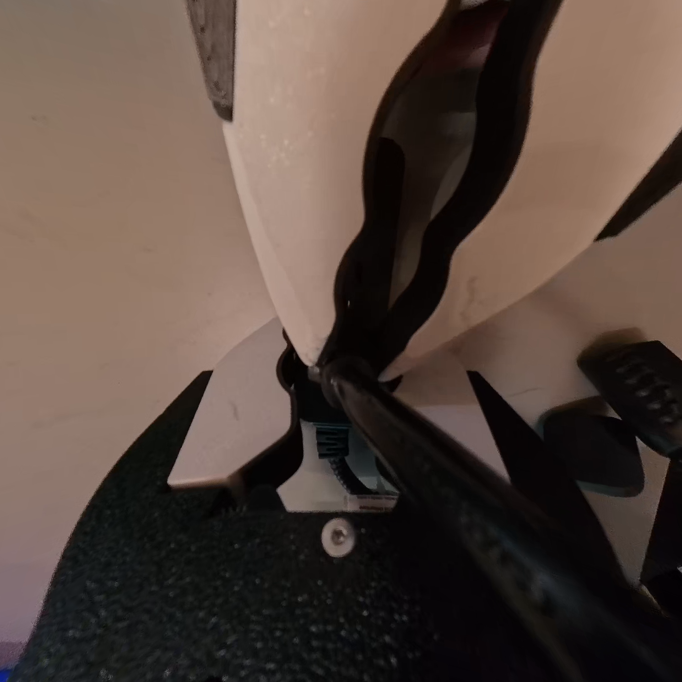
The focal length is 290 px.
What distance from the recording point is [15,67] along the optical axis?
123 millimetres

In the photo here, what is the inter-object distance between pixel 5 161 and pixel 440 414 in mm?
214

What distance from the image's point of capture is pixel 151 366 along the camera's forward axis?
0.152 meters

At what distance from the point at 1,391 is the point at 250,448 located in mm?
184

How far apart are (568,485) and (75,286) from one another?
207mm

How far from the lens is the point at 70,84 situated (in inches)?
4.88

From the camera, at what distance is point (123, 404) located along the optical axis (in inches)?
6.15

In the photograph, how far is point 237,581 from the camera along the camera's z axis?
0.144ft

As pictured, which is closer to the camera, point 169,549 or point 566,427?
point 169,549

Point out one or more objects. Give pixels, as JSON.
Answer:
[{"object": "cord", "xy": [461, 517]}, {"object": "black plug", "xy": [326, 409]}]

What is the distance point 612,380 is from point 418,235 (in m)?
0.108

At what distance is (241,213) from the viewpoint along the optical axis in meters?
0.135

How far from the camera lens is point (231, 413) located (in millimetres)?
77

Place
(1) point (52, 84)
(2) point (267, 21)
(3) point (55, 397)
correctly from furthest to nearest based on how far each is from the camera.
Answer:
(3) point (55, 397), (1) point (52, 84), (2) point (267, 21)

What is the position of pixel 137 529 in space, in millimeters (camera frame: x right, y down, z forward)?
(-38, 35, 53)

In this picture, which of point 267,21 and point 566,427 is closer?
point 267,21

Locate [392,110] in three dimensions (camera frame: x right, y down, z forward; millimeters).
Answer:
(23, -101, 125)

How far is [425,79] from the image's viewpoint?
12.2 centimetres
